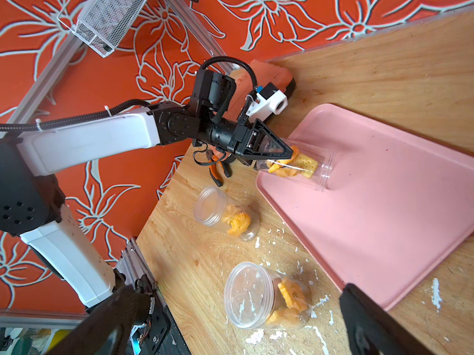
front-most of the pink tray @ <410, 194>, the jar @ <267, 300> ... The jar.
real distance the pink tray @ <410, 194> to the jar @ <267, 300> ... 23.1 centimeters.
